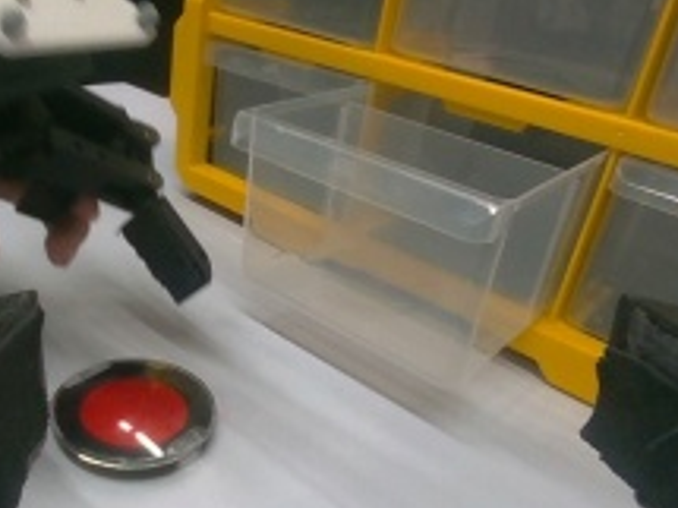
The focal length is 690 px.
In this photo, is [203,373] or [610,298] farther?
[610,298]

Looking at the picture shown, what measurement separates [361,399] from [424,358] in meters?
0.037

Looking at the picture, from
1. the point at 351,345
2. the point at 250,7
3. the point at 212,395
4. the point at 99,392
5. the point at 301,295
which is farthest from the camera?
the point at 250,7

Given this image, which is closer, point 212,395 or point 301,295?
point 212,395

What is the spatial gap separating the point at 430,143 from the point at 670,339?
0.774 feet

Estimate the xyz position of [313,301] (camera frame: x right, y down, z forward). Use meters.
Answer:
(-0.011, 0.020, 0.293)

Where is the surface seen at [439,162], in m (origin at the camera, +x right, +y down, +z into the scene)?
(0.043, -0.040, 0.312)

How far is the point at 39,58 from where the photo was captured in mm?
200

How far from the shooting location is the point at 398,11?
1.129ft

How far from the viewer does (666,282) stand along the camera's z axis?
0.298m

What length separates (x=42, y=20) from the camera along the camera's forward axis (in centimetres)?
19.0

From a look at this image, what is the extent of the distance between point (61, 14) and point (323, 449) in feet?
0.574

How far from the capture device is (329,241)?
0.277 meters

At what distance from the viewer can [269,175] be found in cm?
28.5

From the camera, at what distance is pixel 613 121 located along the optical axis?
292 mm

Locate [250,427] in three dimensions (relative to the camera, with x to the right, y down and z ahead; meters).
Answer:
(-0.035, 0.068, 0.262)

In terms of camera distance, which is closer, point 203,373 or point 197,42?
point 203,373

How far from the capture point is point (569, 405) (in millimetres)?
314

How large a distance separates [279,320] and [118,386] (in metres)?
0.100

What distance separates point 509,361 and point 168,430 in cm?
17.4

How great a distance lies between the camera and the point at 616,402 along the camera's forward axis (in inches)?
3.62

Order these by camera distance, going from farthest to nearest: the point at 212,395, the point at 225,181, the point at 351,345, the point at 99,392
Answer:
1. the point at 225,181
2. the point at 351,345
3. the point at 212,395
4. the point at 99,392

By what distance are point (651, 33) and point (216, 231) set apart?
247mm
